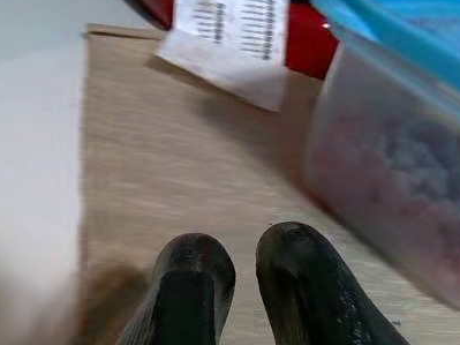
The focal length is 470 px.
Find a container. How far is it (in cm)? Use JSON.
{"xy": [437, 140], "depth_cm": 18.2}
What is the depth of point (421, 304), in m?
0.200
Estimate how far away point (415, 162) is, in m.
0.192
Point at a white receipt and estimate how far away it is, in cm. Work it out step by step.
Pixel: (240, 15)
Edges: (174, 13), (287, 25)
Size in the image = √((287 − 174)² + (25 − 13)²) = 114 px
Physical size ≈ 7.3 cm
Depth = focal length × physical size ÷ size in the image = 470 × 7.3 ÷ 114 = 30.1 cm
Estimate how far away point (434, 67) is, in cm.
16.5
